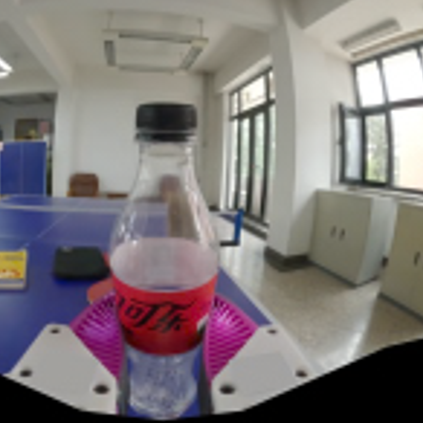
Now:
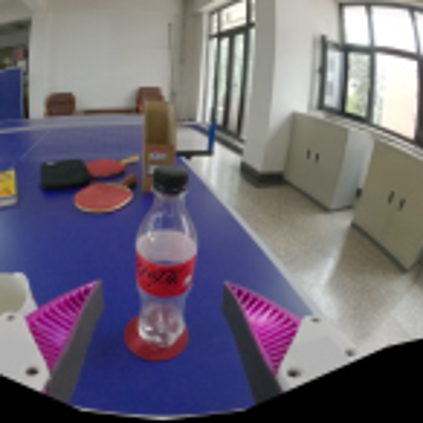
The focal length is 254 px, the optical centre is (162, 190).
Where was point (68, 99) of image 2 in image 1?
[91, 181]
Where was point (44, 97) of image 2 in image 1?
[68, 175]
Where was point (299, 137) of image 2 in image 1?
[324, 216]
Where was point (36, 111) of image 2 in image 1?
[59, 189]
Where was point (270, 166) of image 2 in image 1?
[296, 249]
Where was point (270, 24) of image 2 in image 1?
[289, 97]
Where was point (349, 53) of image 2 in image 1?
[365, 117]
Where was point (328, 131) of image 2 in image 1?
[352, 204]
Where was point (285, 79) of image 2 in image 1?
[307, 156]
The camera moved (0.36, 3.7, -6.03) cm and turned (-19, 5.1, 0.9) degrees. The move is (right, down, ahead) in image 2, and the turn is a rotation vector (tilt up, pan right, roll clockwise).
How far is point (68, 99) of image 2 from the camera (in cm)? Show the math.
In image 1: (91, 181)
Lens distortion: too large to triangulate
Depth by eye ~ 525.1 cm
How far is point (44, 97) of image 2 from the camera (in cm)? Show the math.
In image 1: (68, 175)
Lens distortion: too large to triangulate
Depth by eye ~ 521.8 cm
